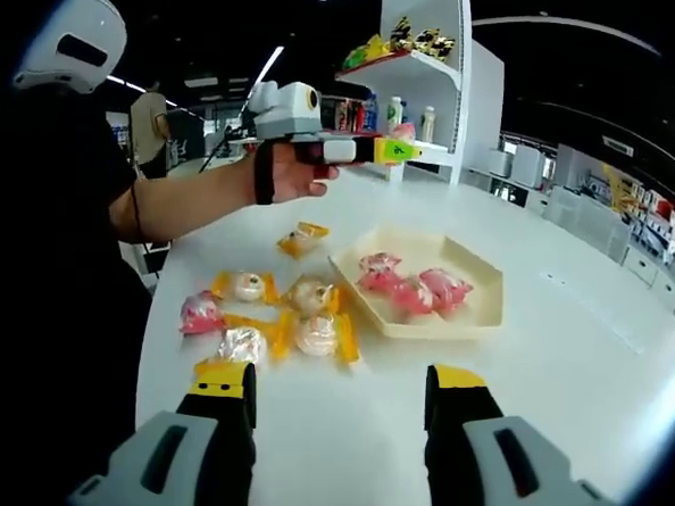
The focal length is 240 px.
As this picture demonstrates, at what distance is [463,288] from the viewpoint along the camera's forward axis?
0.23 meters

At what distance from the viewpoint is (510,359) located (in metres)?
0.17

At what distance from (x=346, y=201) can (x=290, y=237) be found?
0.861 feet

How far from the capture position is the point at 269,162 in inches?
9.90

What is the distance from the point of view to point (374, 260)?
27.0 cm

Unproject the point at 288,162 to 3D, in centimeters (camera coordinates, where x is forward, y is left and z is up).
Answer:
(25.4, 5.6, 10.3)

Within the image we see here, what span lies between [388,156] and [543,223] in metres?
0.83

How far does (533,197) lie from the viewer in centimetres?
158.5

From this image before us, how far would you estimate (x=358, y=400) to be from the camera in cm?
14.8

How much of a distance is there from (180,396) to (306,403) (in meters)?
0.10

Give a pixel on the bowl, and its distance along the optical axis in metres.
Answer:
[477, 308], 0.233 metres

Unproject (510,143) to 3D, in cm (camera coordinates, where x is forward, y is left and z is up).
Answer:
(394.8, -391.0, 246.8)

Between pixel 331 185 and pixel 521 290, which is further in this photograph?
pixel 331 185

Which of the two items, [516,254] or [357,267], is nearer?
[357,267]

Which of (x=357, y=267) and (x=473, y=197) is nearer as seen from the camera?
(x=357, y=267)

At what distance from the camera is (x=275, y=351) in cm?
17.1

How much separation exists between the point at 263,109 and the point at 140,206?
24.0cm

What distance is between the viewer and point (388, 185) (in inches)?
30.00
